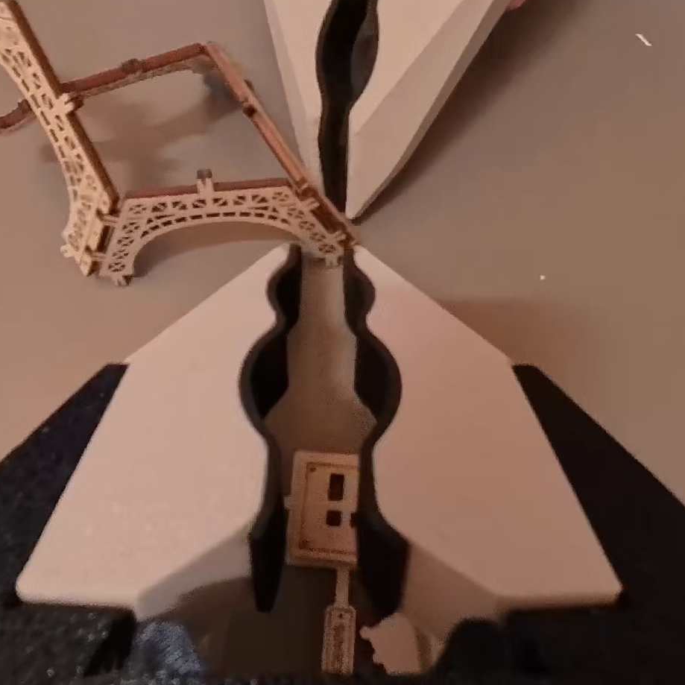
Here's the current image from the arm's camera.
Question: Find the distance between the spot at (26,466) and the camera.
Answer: Roughly 8 cm.

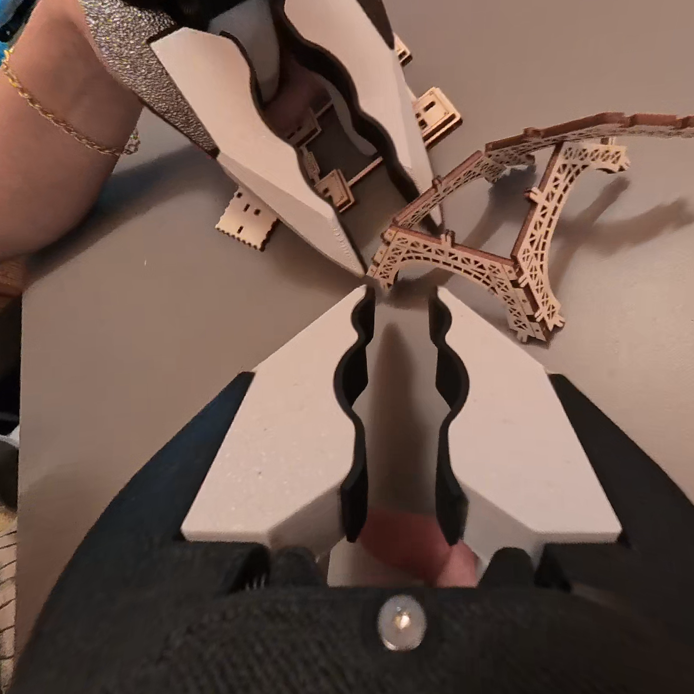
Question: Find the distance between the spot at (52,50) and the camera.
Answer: Roughly 25 cm.

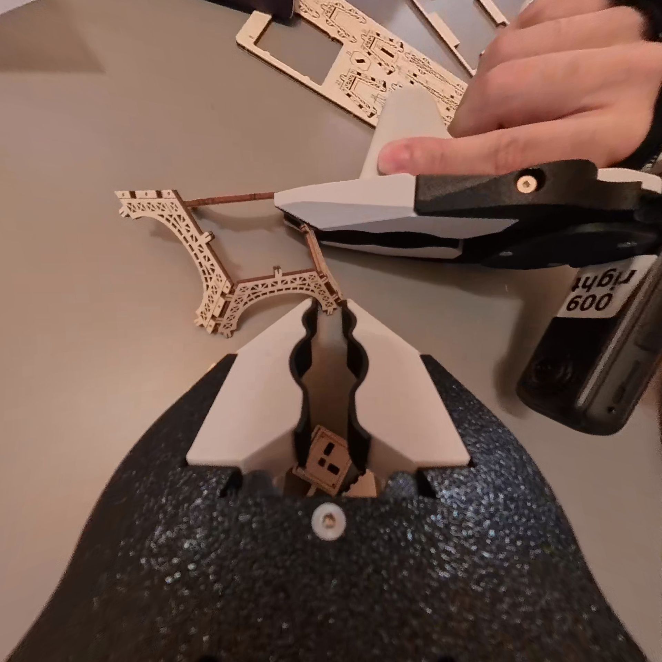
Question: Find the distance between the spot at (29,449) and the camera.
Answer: Roughly 11 cm.

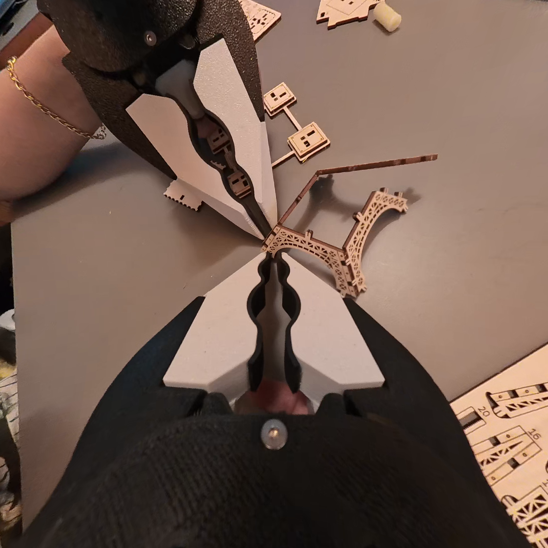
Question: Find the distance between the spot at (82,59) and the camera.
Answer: Roughly 11 cm.

